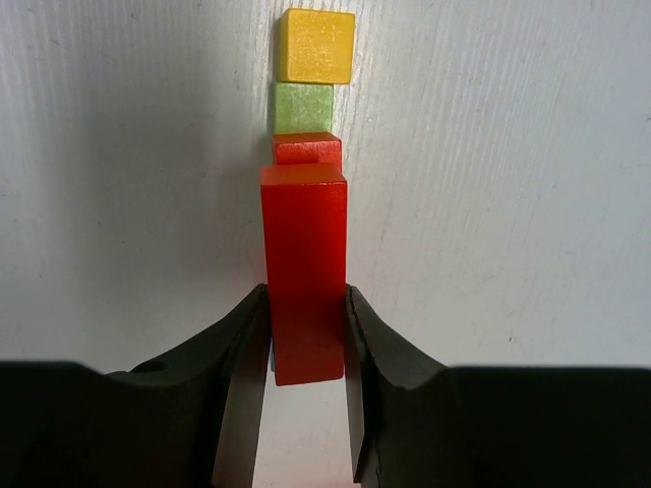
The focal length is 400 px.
Suppose you drive the end effector forward by 5 cm. Would you still come up short of the yellow cube at pixel (317, 38)?
A) No
B) Yes
Answer: B
Range to the red cube at pixel (303, 195)?
A) 12 cm
B) 3 cm
C) 6 cm
D) 2 cm
Answer: A
Ignoring left-right and up-down, how far ahead of the fingers along the gripper's pointing direction is the green cube at pixel (303, 106)?
A) 7 cm
B) 3 cm
Answer: A
